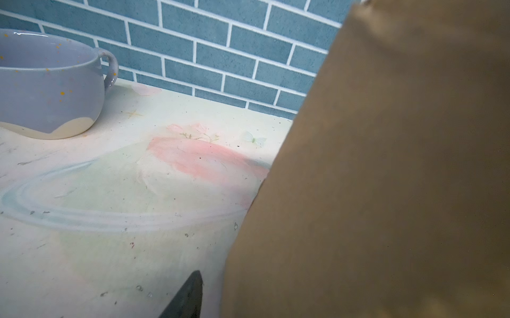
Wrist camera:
end effector lateral offset to the lilac mug:
18cm left
remaining stroke from the fingertips to the lilac mug:
12cm
